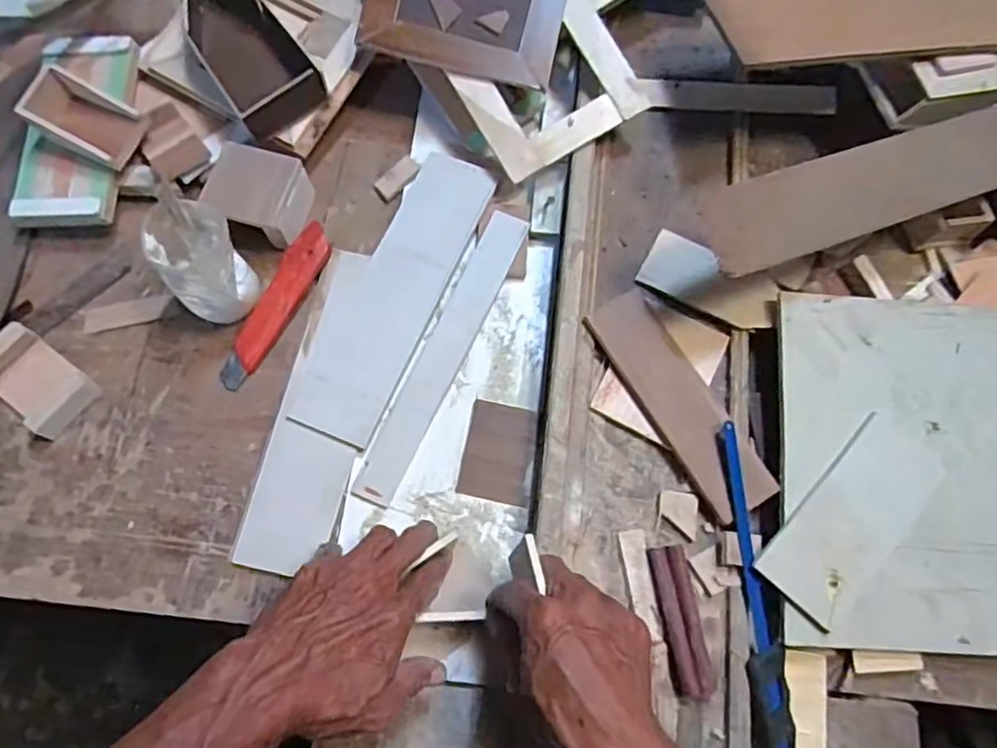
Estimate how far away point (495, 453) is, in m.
0.496
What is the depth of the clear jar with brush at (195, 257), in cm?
48.7
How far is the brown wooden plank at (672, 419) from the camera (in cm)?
49.6
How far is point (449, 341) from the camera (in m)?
0.505
